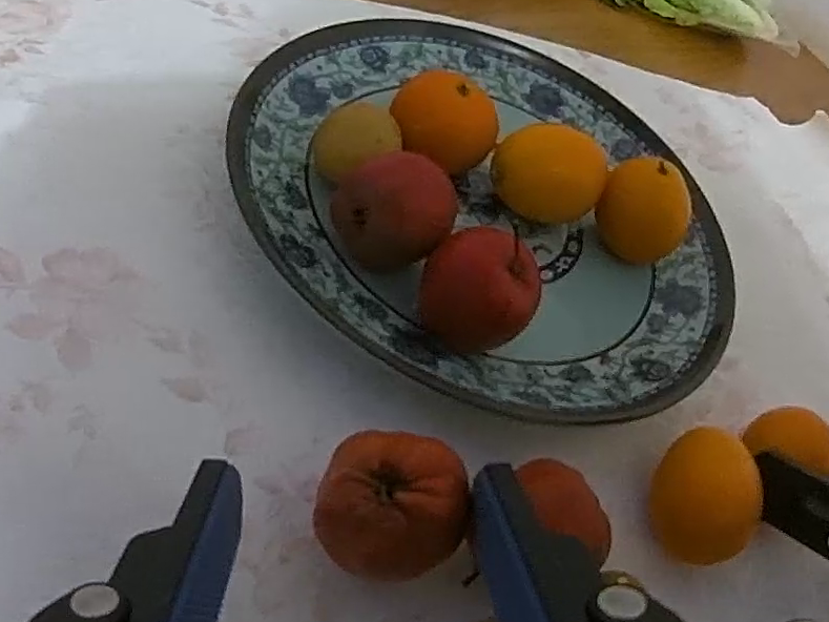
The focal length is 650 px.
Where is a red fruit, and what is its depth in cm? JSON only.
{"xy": [479, 290], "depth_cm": 14.9}
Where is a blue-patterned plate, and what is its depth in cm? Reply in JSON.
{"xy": [619, 341], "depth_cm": 18.1}
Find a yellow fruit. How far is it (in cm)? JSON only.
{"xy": [548, 166], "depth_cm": 18.5}
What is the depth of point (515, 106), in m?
0.242
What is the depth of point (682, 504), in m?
0.139
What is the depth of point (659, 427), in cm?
17.5
